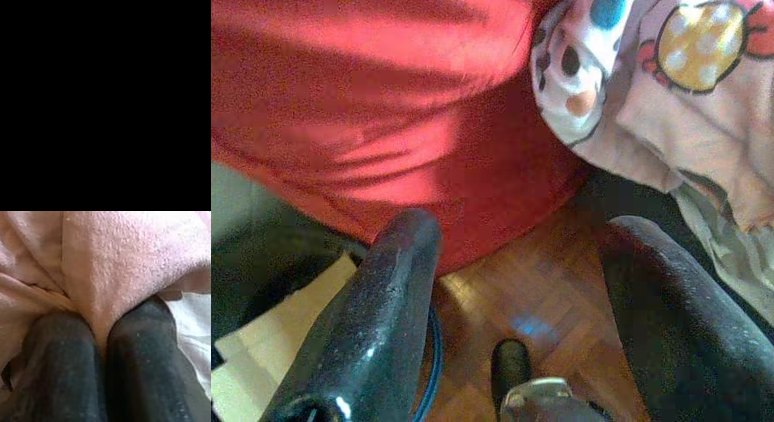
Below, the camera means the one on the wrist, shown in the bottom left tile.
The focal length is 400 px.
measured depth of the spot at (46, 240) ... 0.092 meters.
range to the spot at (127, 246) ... 0.082 meters.
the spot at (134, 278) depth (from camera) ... 0.078 meters.
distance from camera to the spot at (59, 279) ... 0.088 meters.
